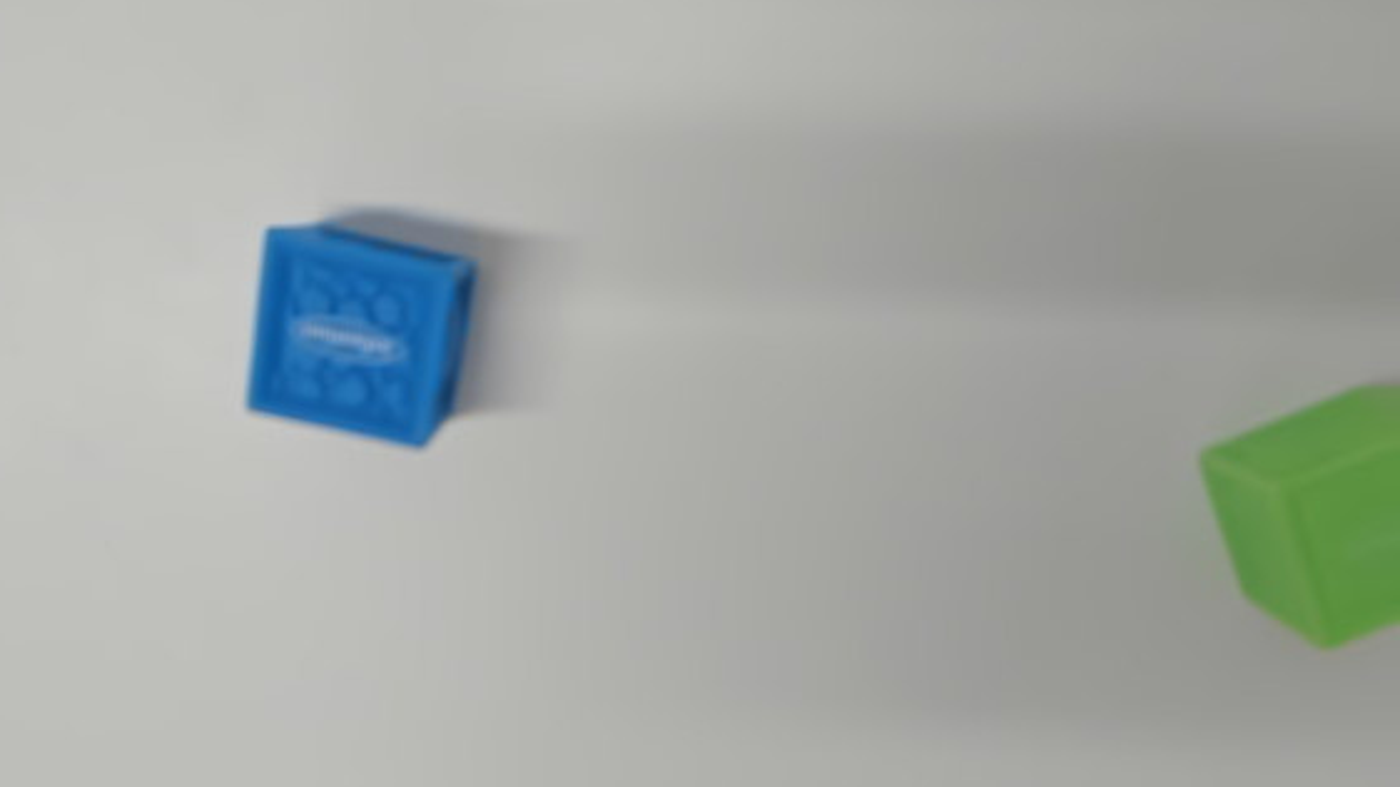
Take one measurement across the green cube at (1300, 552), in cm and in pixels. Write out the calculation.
Physical size ≈ 7.1 cm
Endpoints: (1300, 409), (1300, 633)
Apparent size = 633 - 409 = 224 px
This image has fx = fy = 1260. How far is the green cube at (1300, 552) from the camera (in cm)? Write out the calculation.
Depth = focal length × physical size / apparent size = 1260 × 7.1 / 224 = 39.9 cm
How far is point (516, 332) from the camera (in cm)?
41.2
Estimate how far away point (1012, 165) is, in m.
0.393
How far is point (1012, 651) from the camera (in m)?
0.437
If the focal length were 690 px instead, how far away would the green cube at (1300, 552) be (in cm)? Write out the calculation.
Depth = focal length × physical size / apparent size = 690 × 7.1 / 224 = 21.9 cm
